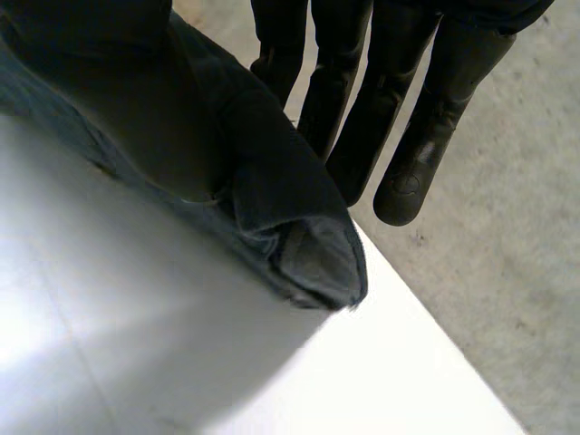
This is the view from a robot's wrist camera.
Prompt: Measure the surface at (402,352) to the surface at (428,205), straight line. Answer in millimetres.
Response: 266

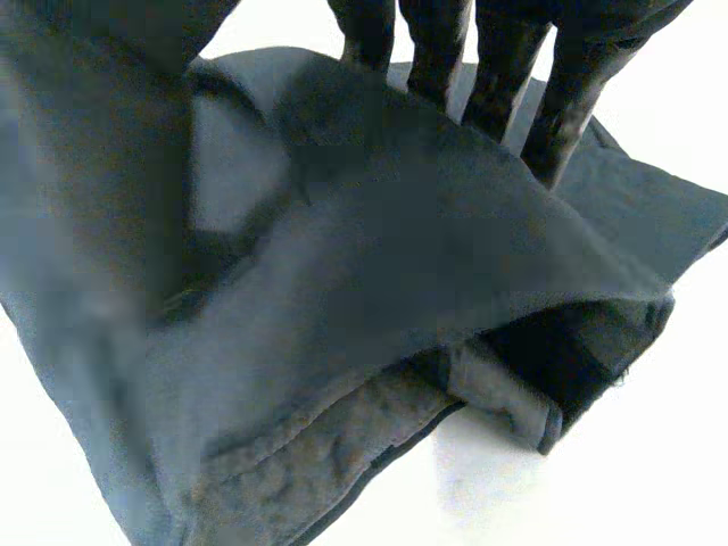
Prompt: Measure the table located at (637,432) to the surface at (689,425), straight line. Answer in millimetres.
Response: 21

